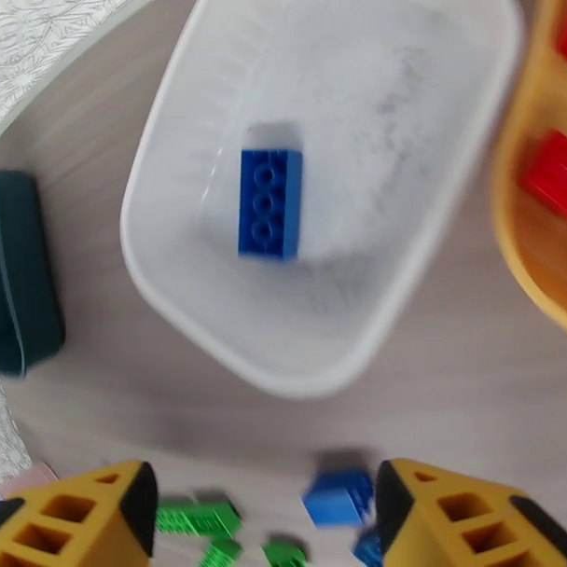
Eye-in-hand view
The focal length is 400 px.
Question: If every pixel's x is replaced by image width minus x, does the red lego at 560,178 then sit to the right or left of the blue brick at 366,550?
Answer: left

Question: Suppose a coordinate system puts the blue lego at 270,172 at a higher x than the blue brick at 366,550. Toward which image side, right or left, does x increase?
Answer: left

Question: If this scene were split into depth-ordered layers for compositing, would the layer for the blue lego at 270,172 sit below the layer for the red lego at 560,178?
Answer: yes

Question: To have a horizontal scan of the image reach the blue lego at 270,172 before the red lego at 560,178, should it begin at the right or left edge?
Answer: left

Question: Would the blue brick at 366,550 need a longer hook than the red lego at 560,178 to pull it in to the camera?
Answer: yes

